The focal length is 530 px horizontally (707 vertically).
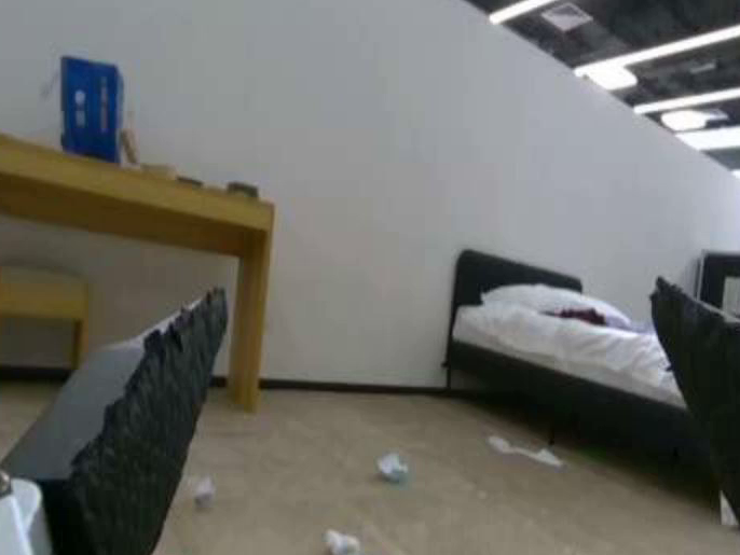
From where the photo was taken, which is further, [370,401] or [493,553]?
[370,401]

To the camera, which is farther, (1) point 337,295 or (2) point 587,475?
(1) point 337,295

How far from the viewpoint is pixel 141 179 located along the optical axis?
2373mm

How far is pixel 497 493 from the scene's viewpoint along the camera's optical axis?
80.69 inches

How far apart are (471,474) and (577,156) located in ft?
9.549

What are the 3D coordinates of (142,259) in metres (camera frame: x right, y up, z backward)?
(-1.154, 0.068, -2.748)

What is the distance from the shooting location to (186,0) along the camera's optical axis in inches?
109.74

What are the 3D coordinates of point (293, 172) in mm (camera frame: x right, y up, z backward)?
(-439, 457, -3119)

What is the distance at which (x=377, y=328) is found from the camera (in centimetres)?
343.7

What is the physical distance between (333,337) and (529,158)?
6.377 feet

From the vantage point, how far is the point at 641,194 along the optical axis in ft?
15.941

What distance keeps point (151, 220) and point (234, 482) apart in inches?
48.99

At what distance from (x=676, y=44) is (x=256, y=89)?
20.464 ft

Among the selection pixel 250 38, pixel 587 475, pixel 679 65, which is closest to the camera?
pixel 587 475

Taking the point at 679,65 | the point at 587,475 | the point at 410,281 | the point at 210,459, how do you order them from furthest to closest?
the point at 679,65
the point at 410,281
the point at 587,475
the point at 210,459

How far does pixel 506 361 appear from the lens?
326.4cm

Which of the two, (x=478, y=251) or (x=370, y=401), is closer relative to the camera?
(x=370, y=401)

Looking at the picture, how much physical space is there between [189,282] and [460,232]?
1.869 metres

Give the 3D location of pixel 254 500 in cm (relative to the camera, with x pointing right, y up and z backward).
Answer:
(-36.2, -52.5, -164.4)

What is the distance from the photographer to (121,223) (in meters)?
2.569

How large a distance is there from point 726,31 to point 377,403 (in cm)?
621.3

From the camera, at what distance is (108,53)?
2617mm

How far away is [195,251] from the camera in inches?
112.99
